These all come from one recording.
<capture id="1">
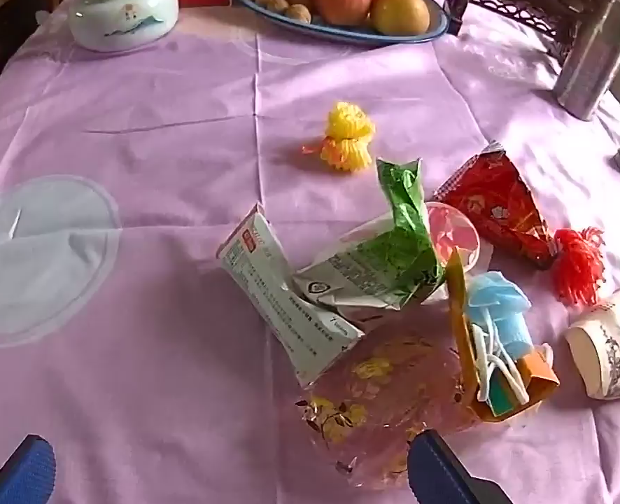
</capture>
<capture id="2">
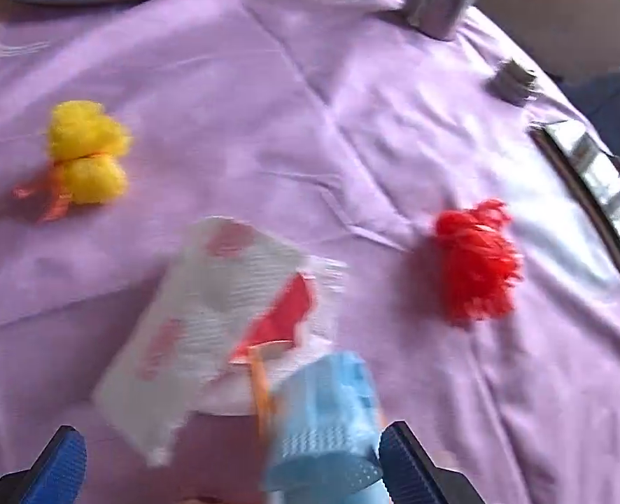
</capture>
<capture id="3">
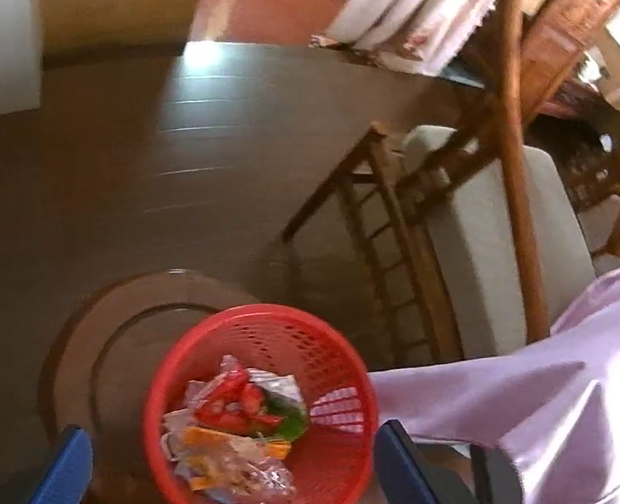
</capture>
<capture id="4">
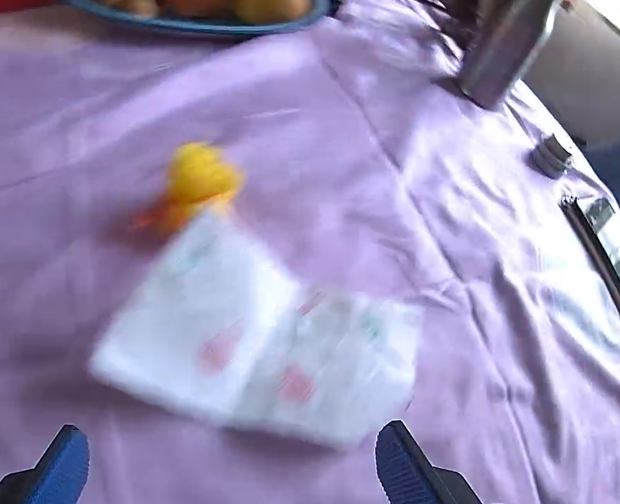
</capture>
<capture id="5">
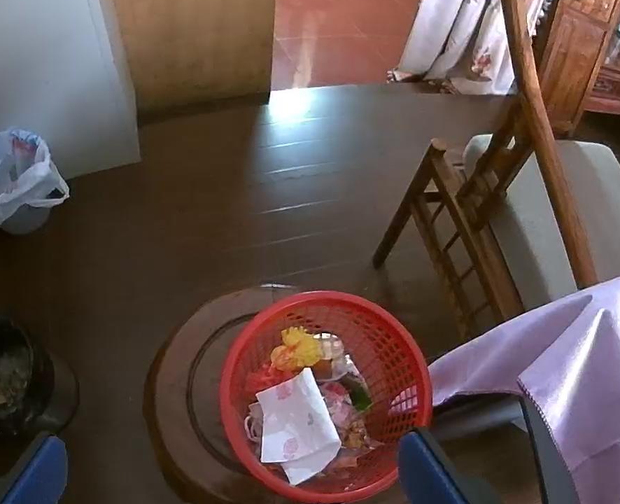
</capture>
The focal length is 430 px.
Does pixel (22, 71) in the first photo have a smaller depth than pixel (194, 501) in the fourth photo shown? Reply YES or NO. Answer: NO.
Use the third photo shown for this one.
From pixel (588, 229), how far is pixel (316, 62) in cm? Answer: 136.9 cm.
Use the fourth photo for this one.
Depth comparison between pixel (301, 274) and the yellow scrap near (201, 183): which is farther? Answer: Pixel (301, 274).
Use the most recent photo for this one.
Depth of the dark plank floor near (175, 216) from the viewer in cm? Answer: 115.3 cm.
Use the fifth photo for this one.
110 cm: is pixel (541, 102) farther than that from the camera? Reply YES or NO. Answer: NO.
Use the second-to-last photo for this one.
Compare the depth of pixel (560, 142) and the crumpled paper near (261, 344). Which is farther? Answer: Pixel (560, 142).
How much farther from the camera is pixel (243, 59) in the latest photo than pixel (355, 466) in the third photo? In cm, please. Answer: 110.9 cm.
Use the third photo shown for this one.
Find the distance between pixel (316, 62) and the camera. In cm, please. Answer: 153.3 cm.
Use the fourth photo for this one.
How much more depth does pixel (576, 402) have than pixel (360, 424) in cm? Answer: 6.9 cm.
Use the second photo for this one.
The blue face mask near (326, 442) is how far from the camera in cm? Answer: 11.2 cm.
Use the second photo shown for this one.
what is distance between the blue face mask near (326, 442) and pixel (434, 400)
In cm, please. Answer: 11.0 cm.
